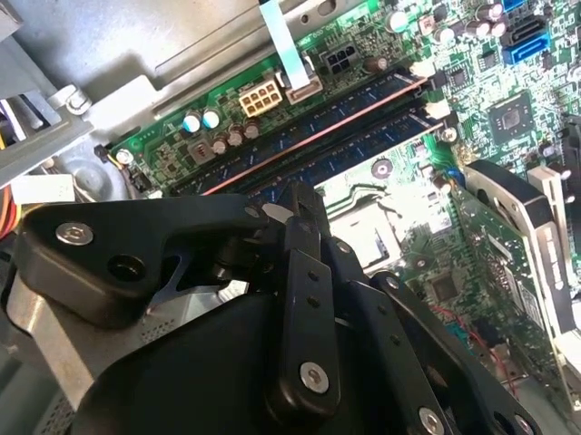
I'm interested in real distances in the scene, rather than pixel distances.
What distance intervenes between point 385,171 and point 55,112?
0.578 ft

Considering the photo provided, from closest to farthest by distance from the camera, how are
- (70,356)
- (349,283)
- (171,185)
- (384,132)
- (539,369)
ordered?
(70,356), (349,283), (384,132), (171,185), (539,369)

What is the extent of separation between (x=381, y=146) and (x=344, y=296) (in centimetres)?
9.1

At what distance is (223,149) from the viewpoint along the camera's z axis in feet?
0.58

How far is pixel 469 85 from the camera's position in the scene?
0.18 m

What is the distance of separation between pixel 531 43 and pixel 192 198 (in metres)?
0.17

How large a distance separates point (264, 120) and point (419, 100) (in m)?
0.08

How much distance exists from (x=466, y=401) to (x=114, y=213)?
0.09 m

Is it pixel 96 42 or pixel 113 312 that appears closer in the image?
pixel 113 312

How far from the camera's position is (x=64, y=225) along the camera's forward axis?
0.07 meters

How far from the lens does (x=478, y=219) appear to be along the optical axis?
0.595 ft

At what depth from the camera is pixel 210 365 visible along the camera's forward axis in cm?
6.3

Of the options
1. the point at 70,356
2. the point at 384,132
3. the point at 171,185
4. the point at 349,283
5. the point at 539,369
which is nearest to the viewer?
the point at 70,356

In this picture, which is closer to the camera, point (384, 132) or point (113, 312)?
point (113, 312)

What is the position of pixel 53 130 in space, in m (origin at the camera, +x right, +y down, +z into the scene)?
(-0.108, -0.040, 0.162)

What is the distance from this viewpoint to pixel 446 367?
9.1 cm

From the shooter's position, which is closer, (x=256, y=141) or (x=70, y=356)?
(x=70, y=356)

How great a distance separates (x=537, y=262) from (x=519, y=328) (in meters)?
0.09

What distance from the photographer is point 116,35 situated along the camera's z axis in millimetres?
176

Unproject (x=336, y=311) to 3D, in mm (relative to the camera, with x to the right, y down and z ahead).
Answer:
(13, 26, 100)

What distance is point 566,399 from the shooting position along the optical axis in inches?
8.11

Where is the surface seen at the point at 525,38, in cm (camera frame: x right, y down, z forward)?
(10.9, -8.3, 16.5)

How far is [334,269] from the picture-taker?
11.1 cm
